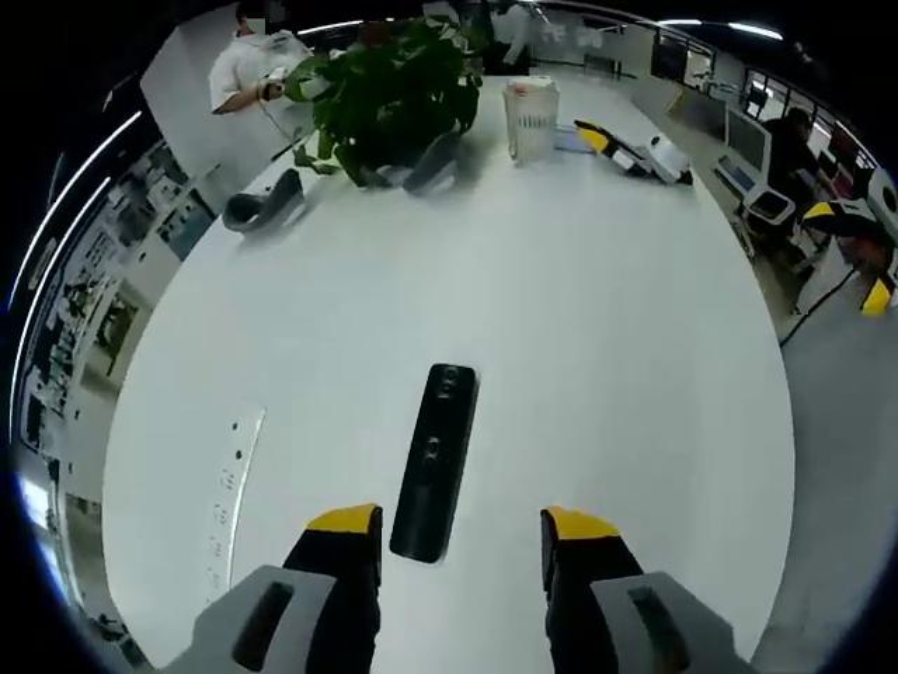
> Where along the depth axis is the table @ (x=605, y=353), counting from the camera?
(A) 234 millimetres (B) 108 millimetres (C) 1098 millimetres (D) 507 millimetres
(A)
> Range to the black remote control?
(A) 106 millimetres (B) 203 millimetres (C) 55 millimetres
(B)
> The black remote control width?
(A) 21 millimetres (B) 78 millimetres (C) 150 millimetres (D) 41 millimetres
(D)
